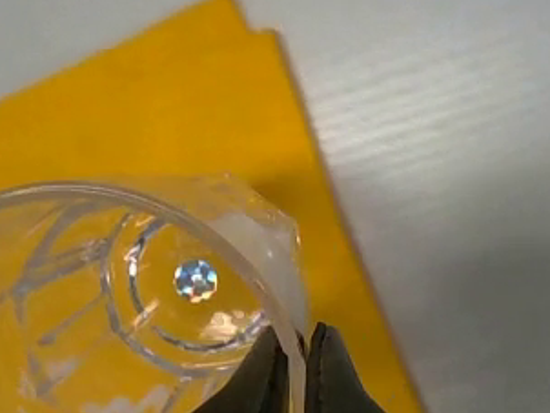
Less than 37 cm from the camera: is that where point (472, 39) is? Answer in JSON.
Answer: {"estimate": true}
Point (57, 177) — depth? (Unit: centimetres) Answer in JSON.
Answer: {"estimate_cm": 30.0}
Roughly how far is point (57, 177) from point (523, 244) in the actual scene? (Unit: centimetres) Answer in JSON.
Answer: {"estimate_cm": 18.6}
